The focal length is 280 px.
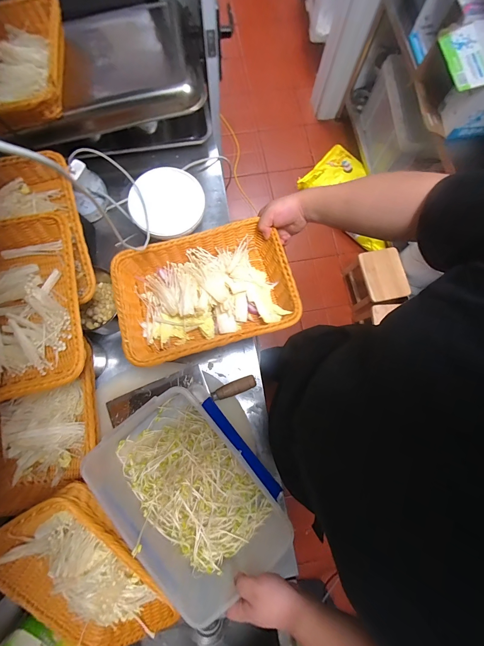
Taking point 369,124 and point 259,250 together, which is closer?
point 259,250

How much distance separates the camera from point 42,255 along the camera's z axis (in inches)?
23.40

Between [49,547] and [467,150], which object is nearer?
[49,547]

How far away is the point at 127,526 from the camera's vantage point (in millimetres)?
516

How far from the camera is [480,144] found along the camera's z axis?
3.767ft

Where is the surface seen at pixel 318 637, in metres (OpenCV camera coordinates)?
(0.111, 0.459, 0.410)

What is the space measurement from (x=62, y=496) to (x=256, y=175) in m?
1.866

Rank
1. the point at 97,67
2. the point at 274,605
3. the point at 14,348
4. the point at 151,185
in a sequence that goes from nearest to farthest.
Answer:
1. the point at 274,605
2. the point at 14,348
3. the point at 151,185
4. the point at 97,67

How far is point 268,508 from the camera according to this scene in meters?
0.605

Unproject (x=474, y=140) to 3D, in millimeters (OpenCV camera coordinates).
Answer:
(931, -729, 1126)

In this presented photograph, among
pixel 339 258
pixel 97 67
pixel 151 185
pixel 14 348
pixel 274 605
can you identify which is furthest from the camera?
pixel 339 258

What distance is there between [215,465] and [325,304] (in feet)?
4.114

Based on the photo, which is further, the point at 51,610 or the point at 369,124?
the point at 369,124

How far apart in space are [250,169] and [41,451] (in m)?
1.814

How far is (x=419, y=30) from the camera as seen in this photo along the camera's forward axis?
1205 mm

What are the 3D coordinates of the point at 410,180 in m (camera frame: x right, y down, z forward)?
(0.262, -0.222, 0.440)

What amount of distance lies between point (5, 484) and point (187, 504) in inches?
15.60

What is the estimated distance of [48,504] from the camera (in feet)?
1.514

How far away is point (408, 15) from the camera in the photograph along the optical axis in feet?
4.066

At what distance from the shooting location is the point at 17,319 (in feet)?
1.772

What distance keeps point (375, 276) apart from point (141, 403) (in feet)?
4.195

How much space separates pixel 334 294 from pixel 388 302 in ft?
1.085

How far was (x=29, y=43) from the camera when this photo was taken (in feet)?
2.310
